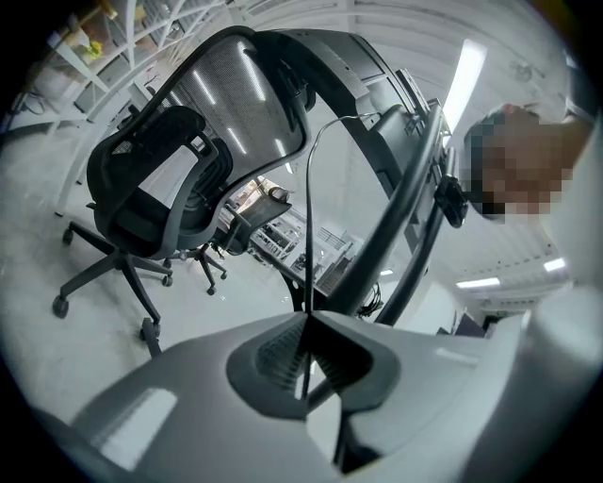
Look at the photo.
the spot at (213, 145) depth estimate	28.3 centimetres
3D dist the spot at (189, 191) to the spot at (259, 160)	25.7 centimetres
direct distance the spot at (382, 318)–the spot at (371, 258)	20.7 centimetres
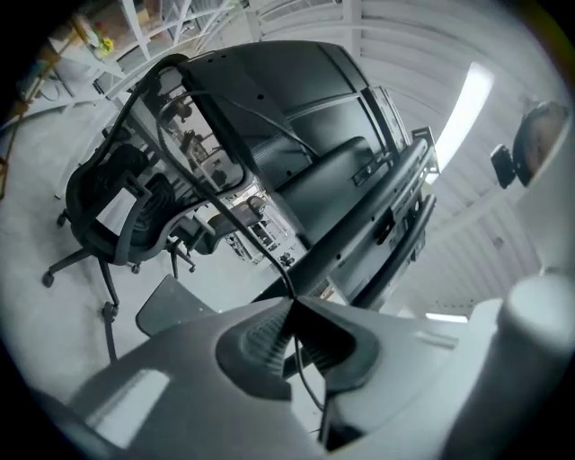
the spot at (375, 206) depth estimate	21.6 centimetres
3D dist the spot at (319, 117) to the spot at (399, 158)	22.6 centimetres
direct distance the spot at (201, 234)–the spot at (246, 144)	92.9 centimetres
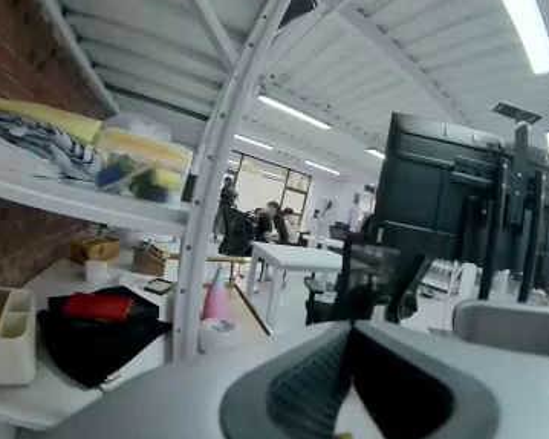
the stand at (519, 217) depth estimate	65.3 centimetres
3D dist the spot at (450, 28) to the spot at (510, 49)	59.6 centimetres
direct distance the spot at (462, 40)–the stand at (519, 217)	177.2 centimetres
